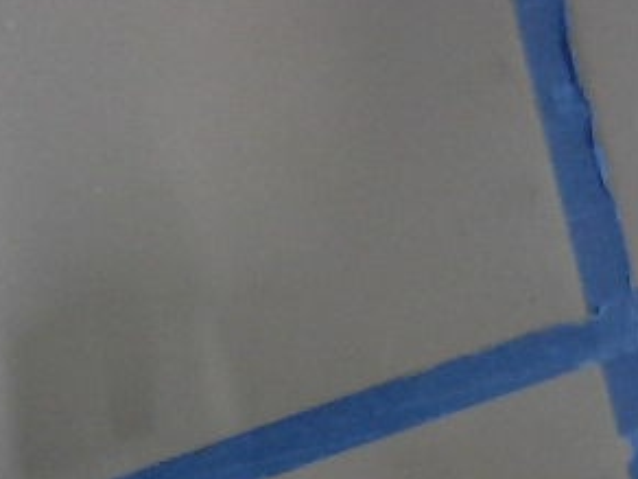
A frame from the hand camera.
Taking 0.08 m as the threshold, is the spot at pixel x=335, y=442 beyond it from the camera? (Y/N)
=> Y.
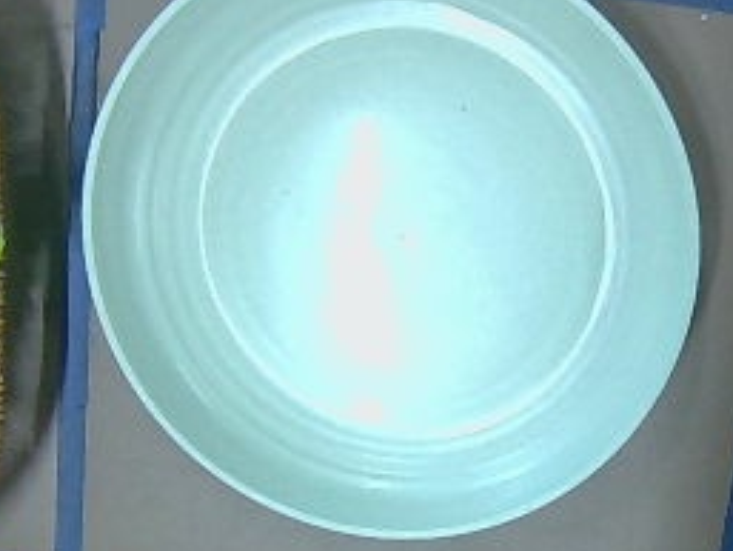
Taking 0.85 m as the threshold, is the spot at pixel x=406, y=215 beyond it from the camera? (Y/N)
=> N.
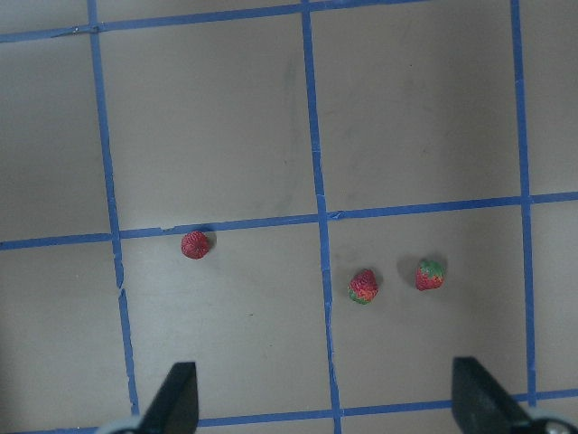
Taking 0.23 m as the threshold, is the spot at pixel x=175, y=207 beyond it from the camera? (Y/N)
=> Y.
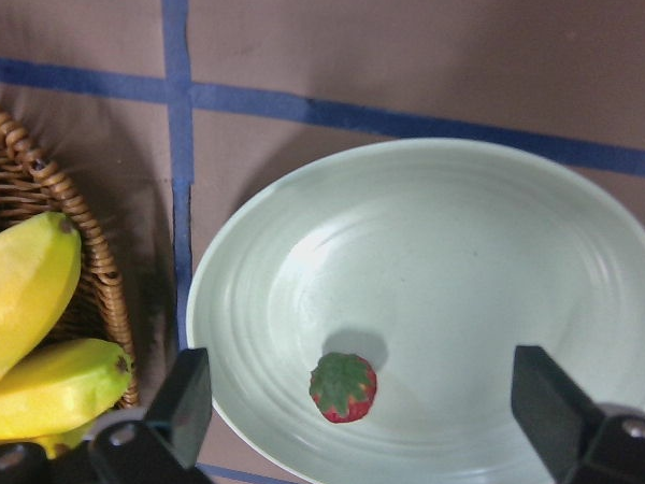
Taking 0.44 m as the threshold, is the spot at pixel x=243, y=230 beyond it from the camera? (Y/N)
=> N.
